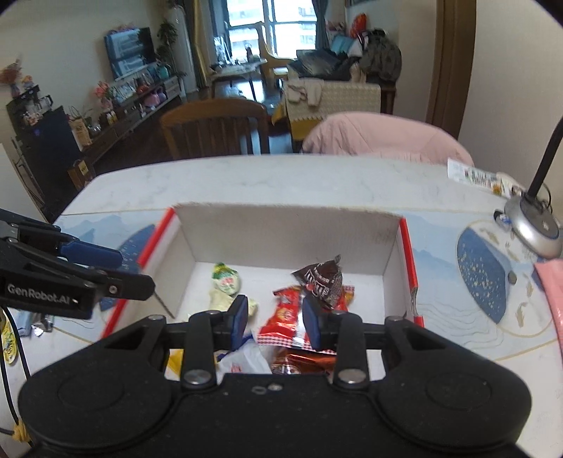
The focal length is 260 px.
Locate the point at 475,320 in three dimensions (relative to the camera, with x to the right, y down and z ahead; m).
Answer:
(0.273, 0.108, 0.271)

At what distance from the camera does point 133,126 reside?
271.0 cm

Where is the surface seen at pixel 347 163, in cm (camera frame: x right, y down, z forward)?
(15.4, -16.8, 54.1)

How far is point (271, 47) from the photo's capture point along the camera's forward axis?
12.251ft

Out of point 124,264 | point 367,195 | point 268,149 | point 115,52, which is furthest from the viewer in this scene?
point 115,52

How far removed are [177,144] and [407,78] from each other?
168.5 cm

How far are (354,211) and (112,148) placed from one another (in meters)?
3.278

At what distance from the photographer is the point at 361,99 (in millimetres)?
1603

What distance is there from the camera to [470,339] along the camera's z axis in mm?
254

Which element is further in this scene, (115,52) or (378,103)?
(115,52)

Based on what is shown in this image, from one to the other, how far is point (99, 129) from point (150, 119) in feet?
3.617

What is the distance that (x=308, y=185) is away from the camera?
49.6 cm

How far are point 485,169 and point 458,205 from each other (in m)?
0.545

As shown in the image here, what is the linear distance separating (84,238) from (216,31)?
491.3 centimetres

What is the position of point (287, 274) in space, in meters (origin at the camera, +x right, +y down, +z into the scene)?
(0.015, 0.045, 0.357)

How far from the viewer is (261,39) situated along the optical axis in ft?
11.429

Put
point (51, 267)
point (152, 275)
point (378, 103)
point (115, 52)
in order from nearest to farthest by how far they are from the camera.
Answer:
point (51, 267) → point (152, 275) → point (378, 103) → point (115, 52)

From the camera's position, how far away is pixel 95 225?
0.482 metres

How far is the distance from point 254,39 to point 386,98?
3398 mm

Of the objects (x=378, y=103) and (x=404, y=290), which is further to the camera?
(x=378, y=103)

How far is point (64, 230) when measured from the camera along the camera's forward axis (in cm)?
48.6

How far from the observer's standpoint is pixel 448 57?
4.226ft

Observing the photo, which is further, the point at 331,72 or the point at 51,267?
the point at 331,72
